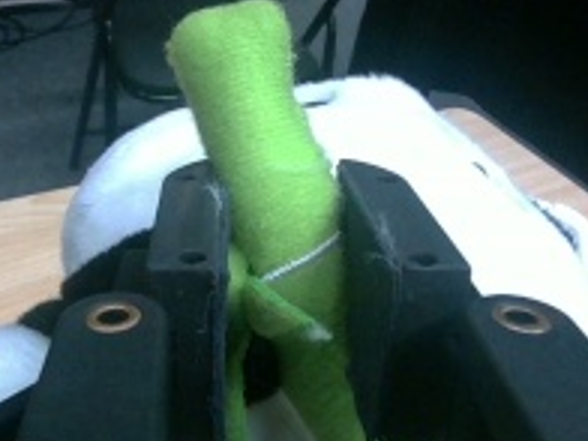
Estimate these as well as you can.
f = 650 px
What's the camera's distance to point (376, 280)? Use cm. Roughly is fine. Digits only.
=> 8
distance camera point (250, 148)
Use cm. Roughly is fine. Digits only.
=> 10
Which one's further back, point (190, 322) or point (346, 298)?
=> point (346, 298)
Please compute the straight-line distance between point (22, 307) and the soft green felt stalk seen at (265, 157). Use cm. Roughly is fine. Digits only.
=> 36
